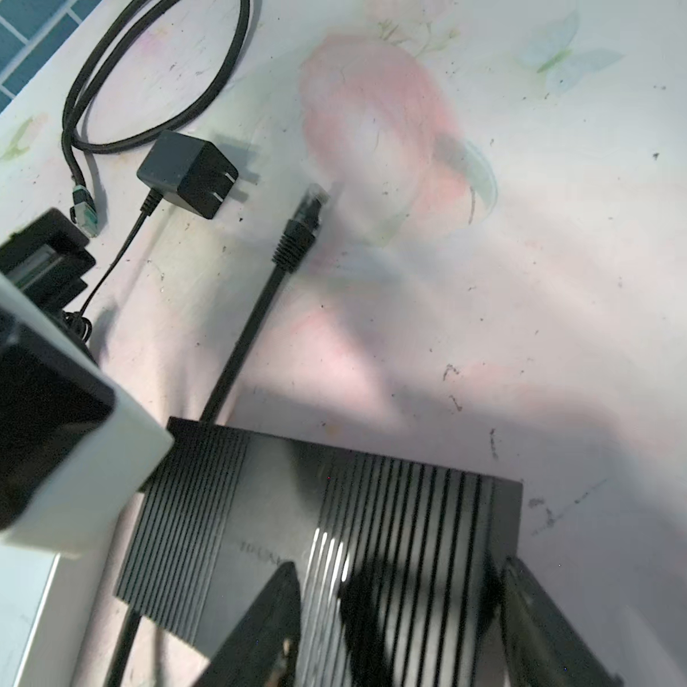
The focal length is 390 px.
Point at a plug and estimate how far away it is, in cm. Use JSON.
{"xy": [185, 168], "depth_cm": 22.0}
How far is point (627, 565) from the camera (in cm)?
11.5
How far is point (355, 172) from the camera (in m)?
0.21
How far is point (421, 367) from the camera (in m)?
0.16
